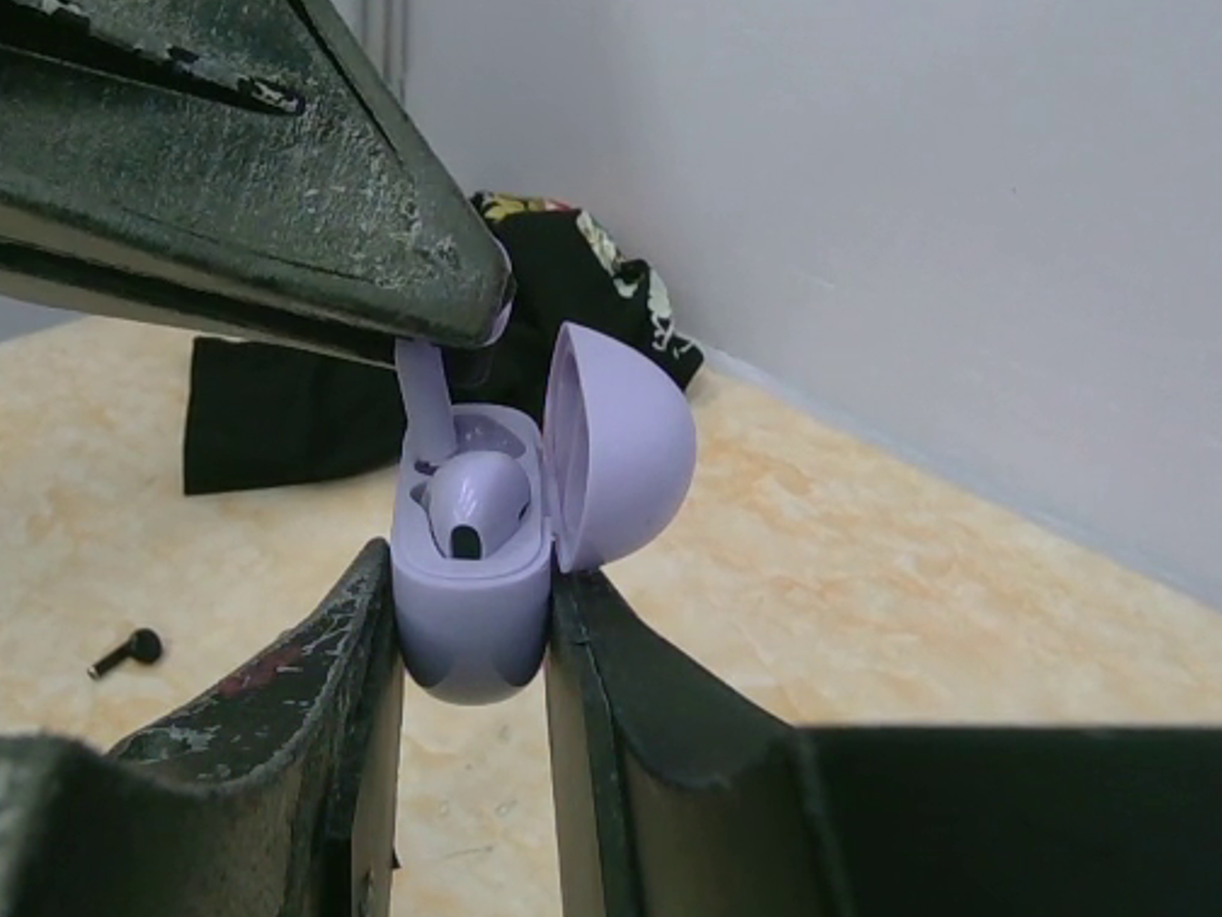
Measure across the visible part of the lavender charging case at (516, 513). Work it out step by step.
True size ≈ 3.6 cm
Edge pixels: (393, 513), (675, 513)
Size in pixels = 675 - 393 = 282 px
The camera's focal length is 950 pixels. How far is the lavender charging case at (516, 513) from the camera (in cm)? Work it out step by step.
Depth = focal length × true size / size in pixels = 950 × 3.6 / 282 = 12.1 cm
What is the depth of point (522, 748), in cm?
41.7
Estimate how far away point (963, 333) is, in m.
0.598
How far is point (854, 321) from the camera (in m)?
0.651
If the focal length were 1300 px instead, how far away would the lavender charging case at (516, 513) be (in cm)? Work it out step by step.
Depth = focal length × true size / size in pixels = 1300 × 3.6 / 282 = 16.6 cm
